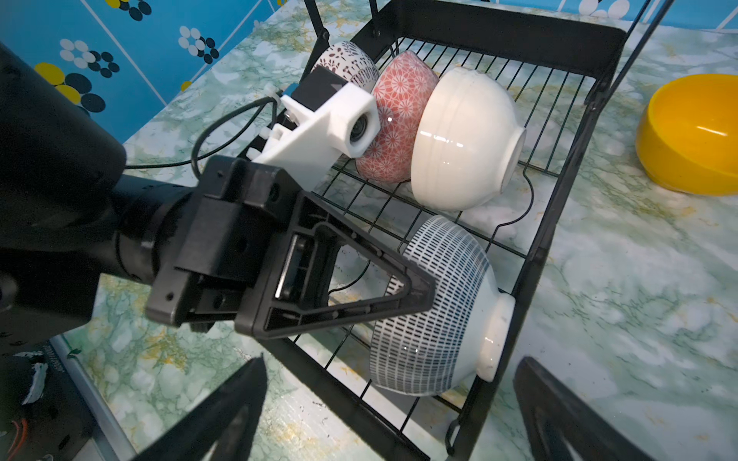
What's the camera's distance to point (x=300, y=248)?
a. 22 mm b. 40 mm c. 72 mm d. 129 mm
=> d
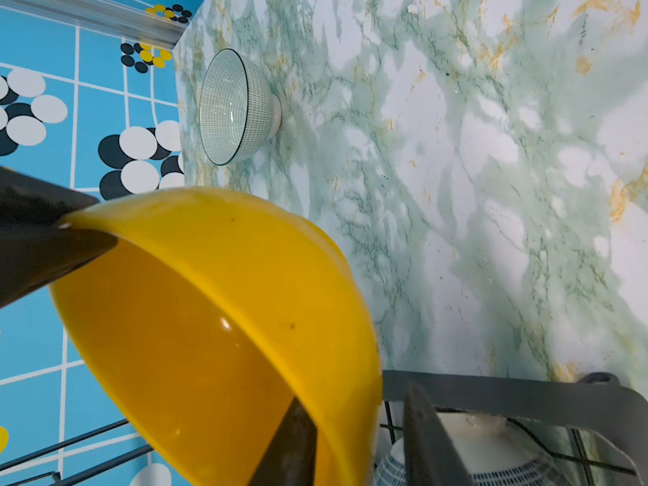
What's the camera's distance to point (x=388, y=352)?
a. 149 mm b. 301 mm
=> b
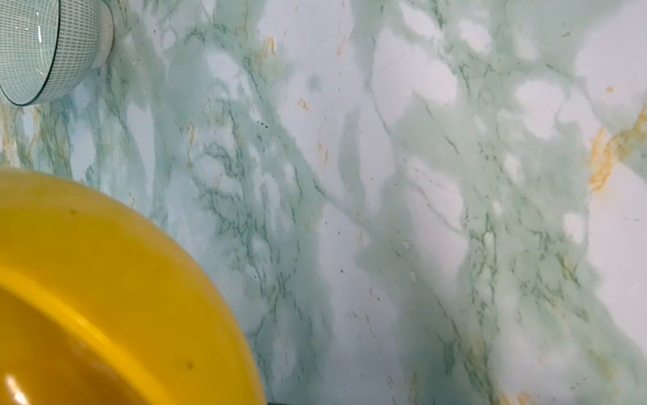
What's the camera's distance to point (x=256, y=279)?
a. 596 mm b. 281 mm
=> b
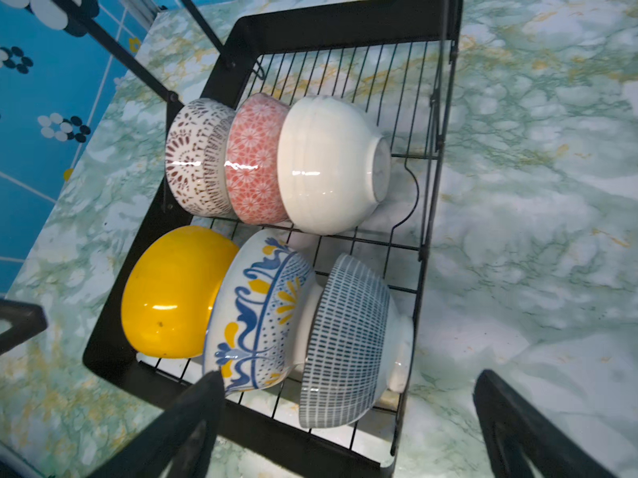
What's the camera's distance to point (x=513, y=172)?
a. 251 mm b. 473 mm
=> a
